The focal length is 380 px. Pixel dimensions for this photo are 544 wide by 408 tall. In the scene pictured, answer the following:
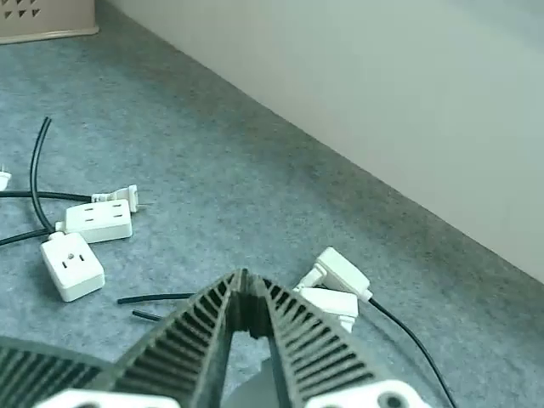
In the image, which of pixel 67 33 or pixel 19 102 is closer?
pixel 19 102

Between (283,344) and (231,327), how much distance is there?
0.93 inches

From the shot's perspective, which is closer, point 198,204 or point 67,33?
point 198,204

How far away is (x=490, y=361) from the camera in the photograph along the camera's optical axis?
350 mm

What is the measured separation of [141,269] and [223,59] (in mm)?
349

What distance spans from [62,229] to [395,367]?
287 mm

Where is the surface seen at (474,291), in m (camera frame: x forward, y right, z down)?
(0.402, 0.201, 0.091)

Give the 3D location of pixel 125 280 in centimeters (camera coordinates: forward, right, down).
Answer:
(29.2, -11.9, 5.9)

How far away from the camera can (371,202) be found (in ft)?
1.45

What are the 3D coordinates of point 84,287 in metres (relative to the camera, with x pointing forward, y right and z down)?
(0.271, -0.139, 0.059)

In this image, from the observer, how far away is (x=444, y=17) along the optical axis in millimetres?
366

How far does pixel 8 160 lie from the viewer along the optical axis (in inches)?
13.19

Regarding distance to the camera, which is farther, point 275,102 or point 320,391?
point 275,102

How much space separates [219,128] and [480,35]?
0.28 m

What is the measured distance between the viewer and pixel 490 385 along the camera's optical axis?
33.4cm

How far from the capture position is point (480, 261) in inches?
17.12

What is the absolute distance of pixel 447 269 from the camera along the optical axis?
41.1 cm

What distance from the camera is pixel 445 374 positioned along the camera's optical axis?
32.7cm

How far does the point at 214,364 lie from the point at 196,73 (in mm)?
482

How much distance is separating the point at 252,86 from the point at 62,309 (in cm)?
37.3

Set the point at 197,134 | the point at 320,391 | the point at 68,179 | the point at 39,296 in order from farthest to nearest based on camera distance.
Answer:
the point at 197,134, the point at 68,179, the point at 39,296, the point at 320,391

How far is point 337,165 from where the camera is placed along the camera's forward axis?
0.47 m

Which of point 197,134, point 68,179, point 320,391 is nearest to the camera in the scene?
point 320,391
